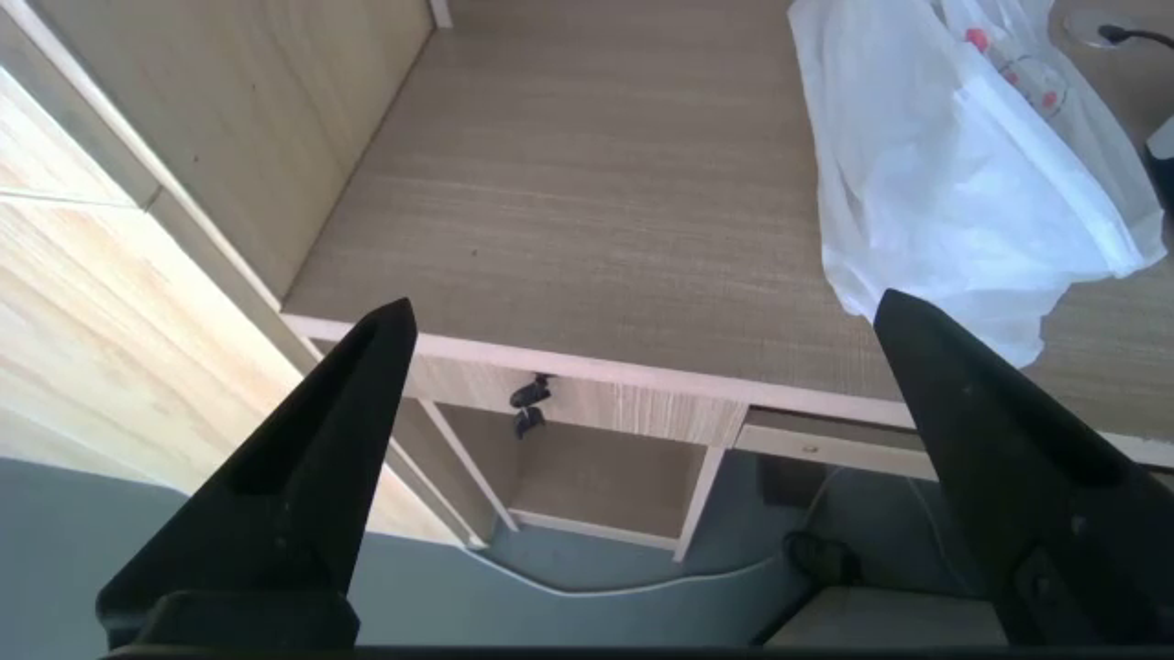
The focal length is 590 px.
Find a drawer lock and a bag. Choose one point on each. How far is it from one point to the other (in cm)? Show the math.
Drawer lock: at (532, 393), depth ≈ 41.7 cm
Bag: at (954, 165), depth ≈ 27.6 cm
Difference across the image ≈ 24.2 cm
Depth difference = 41.7 - 27.6 = 14.1 cm
Total distance = √(difference across the image² + depth difference²) = √(24.2² + 14.1²) = 28.0 cm
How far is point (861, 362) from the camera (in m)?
0.360
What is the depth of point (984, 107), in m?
0.269
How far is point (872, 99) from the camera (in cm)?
32.9
